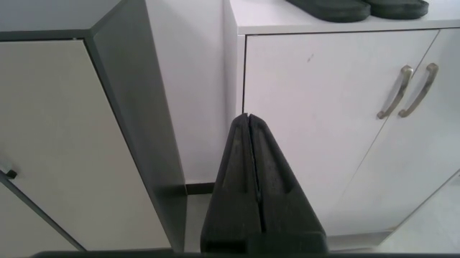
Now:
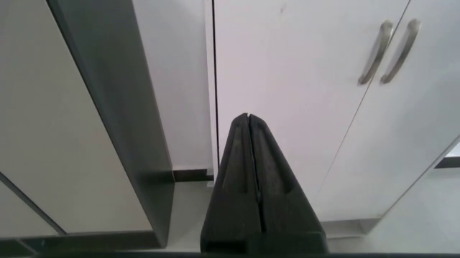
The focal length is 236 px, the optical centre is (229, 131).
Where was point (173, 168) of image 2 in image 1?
[186, 181]
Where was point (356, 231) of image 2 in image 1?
[368, 242]
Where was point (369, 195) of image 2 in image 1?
[382, 212]
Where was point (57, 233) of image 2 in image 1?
[79, 251]
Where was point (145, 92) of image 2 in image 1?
[163, 115]
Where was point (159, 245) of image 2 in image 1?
out of view
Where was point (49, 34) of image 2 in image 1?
[86, 82]
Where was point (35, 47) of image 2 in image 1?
[72, 93]
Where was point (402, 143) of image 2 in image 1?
[416, 167]
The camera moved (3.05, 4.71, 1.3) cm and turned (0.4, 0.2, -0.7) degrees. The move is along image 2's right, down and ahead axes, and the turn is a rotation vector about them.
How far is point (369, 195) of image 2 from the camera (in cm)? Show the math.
Match in image 1: (382, 212)
Lens distortion: small
With the camera's turn undone = (382, 212) rotated by (-0.4, -0.2, 0.7) degrees = (380, 216)
Shift in y = 216 - 195 = 21 px
Pixels from centre = 216 - 131 = 85 px
Depth = (focal length * move down - pixels from centre * move ahead) / shift = (236 * 4.71 - 85 * 1.3) / 21 = (1111.56 - 110.5) / 21 = 1001.06 / 21 = 47.7 cm
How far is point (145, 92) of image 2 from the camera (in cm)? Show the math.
Match in image 1: (163, 115)
Lens distortion: small
With the camera's turn undone = (163, 115) rotated by (-0.4, -0.2, 0.7) degrees = (162, 116)
Shift in y = 116 - 92 = 24 px
Pixels from centre = 116 - 131 = -15 px
Depth = (focal length * move down - pixels from centre * move ahead) / shift = (236 * 4.71 - (-15) * 1.3) / 24 = (1111.56 - (-19.5)) / 24 = 1131.06 / 24 = 47.1 cm
